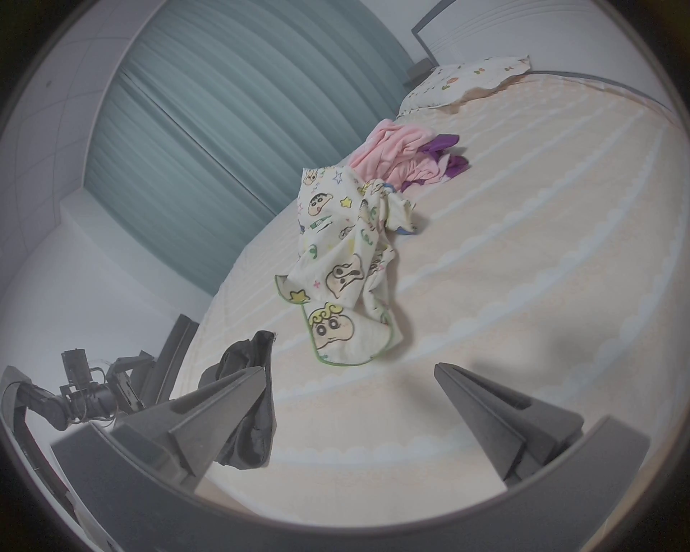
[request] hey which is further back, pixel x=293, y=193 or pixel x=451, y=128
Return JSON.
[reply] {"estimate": "pixel x=293, y=193"}
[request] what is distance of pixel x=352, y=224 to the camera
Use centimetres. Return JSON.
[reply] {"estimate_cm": 25.8}
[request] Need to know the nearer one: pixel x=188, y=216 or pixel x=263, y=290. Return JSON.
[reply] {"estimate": "pixel x=263, y=290"}
